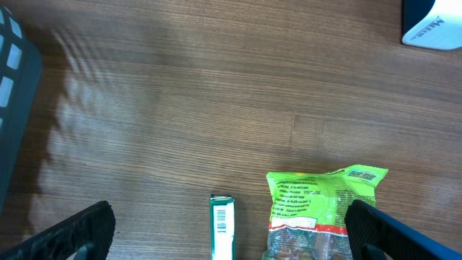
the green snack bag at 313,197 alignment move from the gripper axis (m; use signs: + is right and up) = (0.085, -0.096)
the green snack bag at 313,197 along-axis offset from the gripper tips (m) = 0.116
